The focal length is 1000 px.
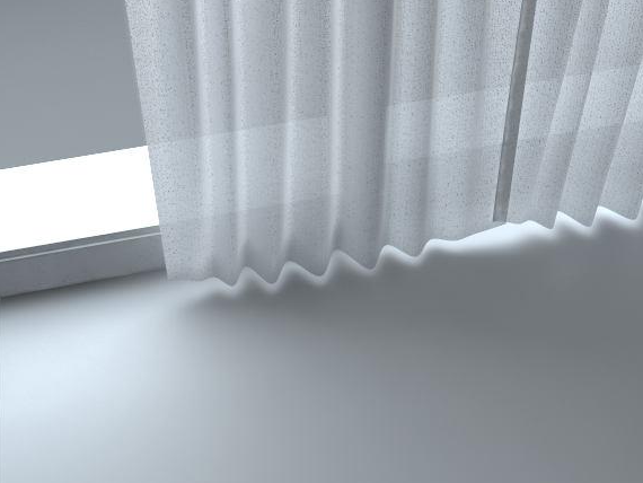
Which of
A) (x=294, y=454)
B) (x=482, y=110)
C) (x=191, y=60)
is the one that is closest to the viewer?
(x=191, y=60)

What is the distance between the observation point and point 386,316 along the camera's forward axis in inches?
69.6

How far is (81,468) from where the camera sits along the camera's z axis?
5.08 ft

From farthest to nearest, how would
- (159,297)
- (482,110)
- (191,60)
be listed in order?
1. (159,297)
2. (482,110)
3. (191,60)

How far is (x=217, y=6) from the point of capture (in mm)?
1403

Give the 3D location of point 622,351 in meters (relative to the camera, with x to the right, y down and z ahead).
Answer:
(0.49, 0.18, 1.72)

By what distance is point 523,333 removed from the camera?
1.74m

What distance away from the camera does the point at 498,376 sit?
168 centimetres

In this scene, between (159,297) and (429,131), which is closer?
(429,131)

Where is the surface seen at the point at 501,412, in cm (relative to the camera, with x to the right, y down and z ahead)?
(28, 26, 163)

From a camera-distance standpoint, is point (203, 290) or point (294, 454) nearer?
point (294, 454)

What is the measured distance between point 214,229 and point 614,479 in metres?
0.73

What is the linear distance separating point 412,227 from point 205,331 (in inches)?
16.1

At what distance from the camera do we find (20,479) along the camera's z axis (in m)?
1.53

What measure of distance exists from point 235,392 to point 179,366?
109 mm

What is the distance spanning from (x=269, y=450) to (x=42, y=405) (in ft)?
1.25

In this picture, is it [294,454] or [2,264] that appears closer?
[294,454]

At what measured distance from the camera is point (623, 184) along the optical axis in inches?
74.3

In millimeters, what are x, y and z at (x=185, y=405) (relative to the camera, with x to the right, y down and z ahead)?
(-221, 264, 1632)

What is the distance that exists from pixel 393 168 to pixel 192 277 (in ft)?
1.32

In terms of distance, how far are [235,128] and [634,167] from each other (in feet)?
2.48

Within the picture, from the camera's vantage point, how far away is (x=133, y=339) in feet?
5.67

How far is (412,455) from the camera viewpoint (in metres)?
1.57
